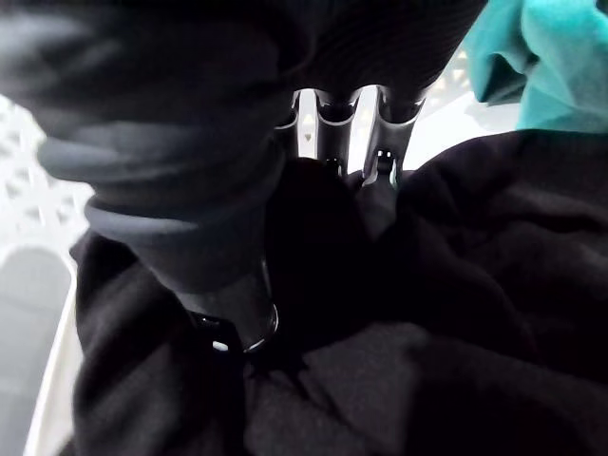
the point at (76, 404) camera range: 7.2 centimetres
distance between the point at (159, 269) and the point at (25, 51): 4.8 centimetres
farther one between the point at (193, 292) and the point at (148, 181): the point at (193, 292)
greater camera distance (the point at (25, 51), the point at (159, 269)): the point at (159, 269)
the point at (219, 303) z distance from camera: 7.9 centimetres
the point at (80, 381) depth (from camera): 7.4 centimetres
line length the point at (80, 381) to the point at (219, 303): 4.0 centimetres
